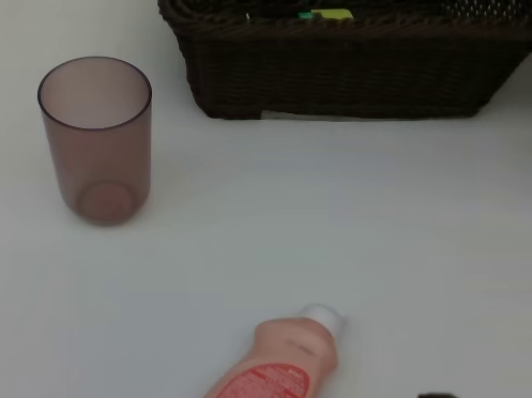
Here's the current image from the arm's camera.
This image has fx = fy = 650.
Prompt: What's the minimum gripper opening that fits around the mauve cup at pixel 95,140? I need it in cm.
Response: approximately 6.4 cm

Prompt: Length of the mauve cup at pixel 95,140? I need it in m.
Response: approximately 0.111 m

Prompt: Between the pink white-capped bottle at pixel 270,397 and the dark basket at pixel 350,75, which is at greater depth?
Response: the dark basket

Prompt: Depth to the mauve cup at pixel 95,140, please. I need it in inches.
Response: approximately 15.2 in

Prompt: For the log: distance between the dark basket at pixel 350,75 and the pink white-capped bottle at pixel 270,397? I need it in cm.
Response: approximately 26.0 cm

